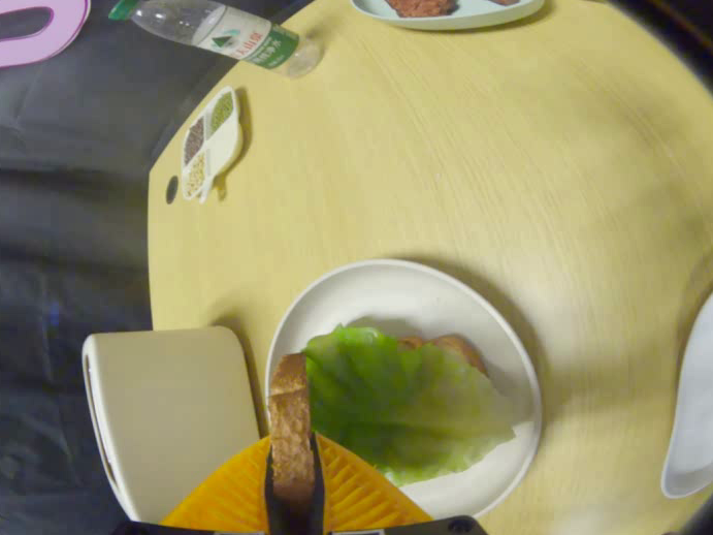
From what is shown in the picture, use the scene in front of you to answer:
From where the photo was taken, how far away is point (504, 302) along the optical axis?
18.7cm

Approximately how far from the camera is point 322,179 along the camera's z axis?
0.291 m

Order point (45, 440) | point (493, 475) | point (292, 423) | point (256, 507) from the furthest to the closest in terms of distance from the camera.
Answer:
1. point (45, 440)
2. point (493, 475)
3. point (292, 423)
4. point (256, 507)

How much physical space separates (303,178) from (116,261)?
0.634 meters

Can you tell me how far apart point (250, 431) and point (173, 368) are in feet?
0.356

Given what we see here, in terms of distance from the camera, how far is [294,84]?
0.336 m

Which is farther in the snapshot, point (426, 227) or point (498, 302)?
point (426, 227)

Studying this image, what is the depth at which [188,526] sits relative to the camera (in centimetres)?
5.6

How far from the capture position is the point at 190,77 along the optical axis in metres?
0.514

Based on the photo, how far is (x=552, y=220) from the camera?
0.174 m

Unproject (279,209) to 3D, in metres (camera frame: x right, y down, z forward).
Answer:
(-0.074, -0.067, 0.325)

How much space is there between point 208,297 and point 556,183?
0.394 metres

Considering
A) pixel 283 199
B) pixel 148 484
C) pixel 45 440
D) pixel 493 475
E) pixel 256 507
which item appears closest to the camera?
pixel 256 507

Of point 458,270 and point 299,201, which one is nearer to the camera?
point 458,270

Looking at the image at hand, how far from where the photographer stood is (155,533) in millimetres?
44

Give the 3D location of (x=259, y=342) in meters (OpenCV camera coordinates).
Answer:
(-0.097, 0.086, 0.323)

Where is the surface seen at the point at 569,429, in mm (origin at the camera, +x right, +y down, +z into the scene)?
(129, 97, 146)

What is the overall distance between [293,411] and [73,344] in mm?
785

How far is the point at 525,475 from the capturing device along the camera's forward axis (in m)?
0.153

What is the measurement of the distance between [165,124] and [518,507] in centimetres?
87.9

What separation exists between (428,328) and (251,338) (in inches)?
8.01

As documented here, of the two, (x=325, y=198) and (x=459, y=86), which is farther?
(x=325, y=198)

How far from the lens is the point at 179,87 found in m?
0.523
